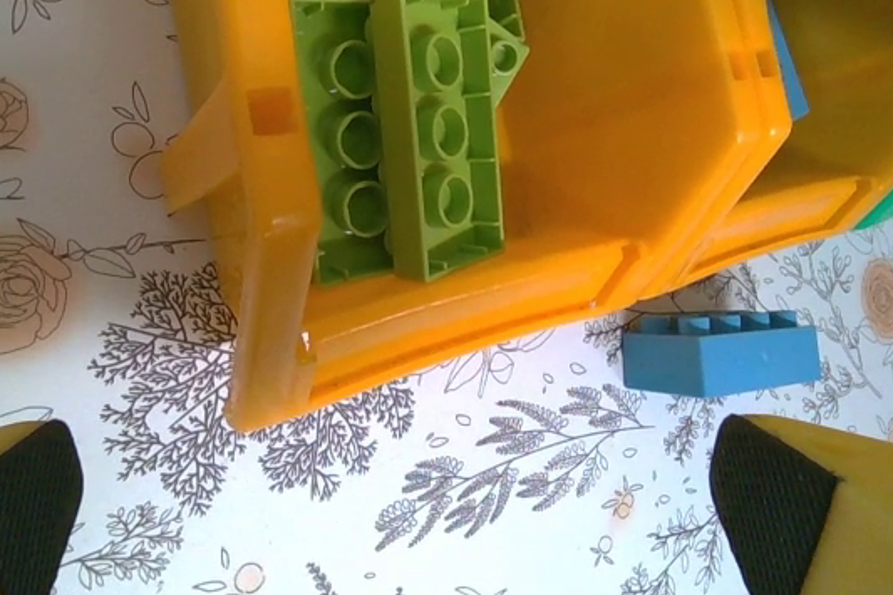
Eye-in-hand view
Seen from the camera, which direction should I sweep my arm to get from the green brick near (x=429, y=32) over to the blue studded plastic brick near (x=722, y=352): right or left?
right
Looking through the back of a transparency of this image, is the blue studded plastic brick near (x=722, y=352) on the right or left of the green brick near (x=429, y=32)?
left
